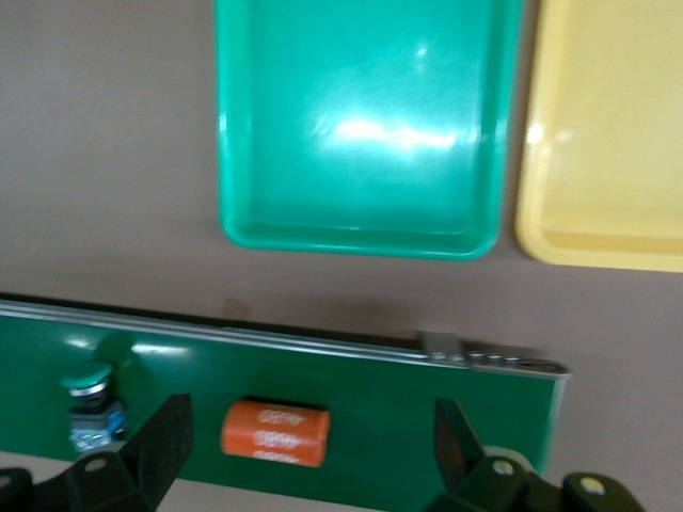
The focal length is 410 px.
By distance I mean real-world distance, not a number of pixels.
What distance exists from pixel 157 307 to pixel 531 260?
0.381 metres

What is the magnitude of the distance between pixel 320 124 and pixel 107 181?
8.96 inches

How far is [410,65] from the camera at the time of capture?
35.9 centimetres

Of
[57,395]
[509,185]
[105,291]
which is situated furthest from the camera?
[105,291]

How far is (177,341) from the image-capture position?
0.366m

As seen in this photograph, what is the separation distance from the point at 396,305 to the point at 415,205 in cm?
9.9

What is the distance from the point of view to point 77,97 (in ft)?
1.323

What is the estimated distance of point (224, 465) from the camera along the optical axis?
385 mm

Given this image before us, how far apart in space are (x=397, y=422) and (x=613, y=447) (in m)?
0.230

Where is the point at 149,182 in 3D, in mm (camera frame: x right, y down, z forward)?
(-195, -75, 412)

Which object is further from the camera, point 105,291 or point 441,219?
point 105,291

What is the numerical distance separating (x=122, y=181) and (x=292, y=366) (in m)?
0.256

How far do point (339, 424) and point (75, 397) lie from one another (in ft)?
0.793

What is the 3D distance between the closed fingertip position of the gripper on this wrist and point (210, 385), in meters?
0.240

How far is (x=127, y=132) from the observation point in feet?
1.327

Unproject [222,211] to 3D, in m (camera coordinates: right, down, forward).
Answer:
(-0.113, -0.043, 0.384)

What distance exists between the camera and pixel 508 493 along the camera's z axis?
9.5 centimetres

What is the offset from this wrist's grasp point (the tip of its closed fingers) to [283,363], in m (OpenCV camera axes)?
(-0.042, 0.032, 0.193)

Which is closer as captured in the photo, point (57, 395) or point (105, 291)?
point (57, 395)

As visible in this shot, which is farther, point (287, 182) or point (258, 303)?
point (258, 303)

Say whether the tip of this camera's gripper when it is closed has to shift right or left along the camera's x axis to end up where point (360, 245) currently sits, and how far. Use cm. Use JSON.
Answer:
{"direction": "right", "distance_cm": 2.5}

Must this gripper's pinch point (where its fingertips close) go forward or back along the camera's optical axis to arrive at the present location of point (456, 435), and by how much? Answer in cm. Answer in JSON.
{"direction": "back", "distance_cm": 4.4}

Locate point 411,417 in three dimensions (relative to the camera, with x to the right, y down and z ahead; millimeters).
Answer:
(57, 137, 352)

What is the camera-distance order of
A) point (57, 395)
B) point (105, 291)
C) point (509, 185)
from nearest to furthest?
point (509, 185), point (57, 395), point (105, 291)

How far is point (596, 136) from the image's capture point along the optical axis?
0.351 meters

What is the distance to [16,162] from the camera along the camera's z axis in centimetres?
42.6

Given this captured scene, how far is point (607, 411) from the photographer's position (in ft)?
1.307
